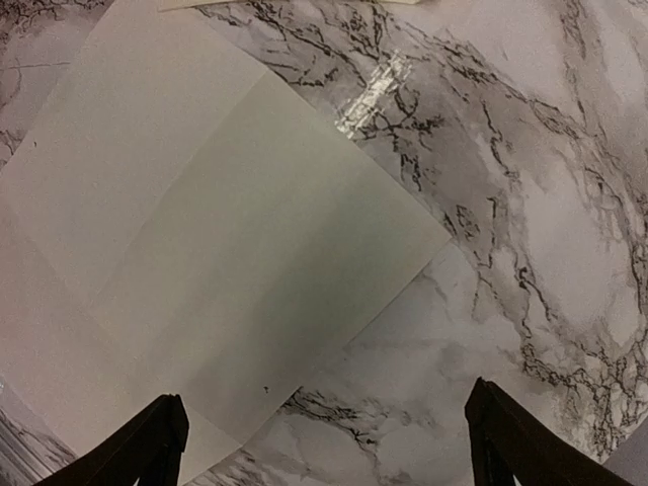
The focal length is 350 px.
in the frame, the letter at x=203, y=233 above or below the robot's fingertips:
above
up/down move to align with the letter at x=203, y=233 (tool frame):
up: 3 cm
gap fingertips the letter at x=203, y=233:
8 cm
